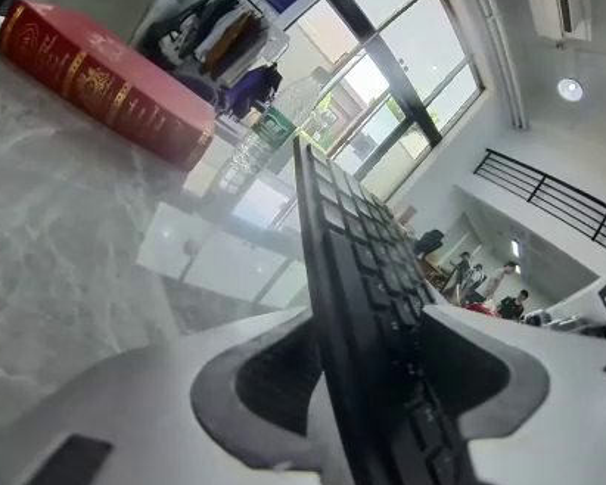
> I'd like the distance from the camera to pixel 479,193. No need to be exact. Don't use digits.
twelve feet
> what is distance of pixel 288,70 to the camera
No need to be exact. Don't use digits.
eight feet
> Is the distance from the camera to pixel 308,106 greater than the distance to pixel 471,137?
no
